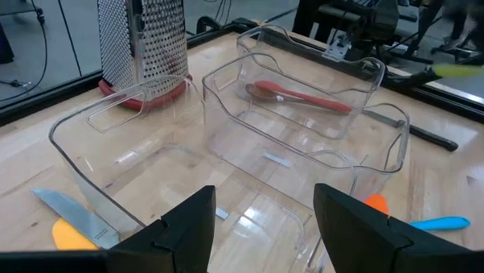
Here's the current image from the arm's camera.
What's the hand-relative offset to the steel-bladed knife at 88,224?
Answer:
173 mm left, 119 mm down and 139 mm forward
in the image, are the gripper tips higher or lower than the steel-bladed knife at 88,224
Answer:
higher
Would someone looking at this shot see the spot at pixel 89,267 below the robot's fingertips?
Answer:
yes
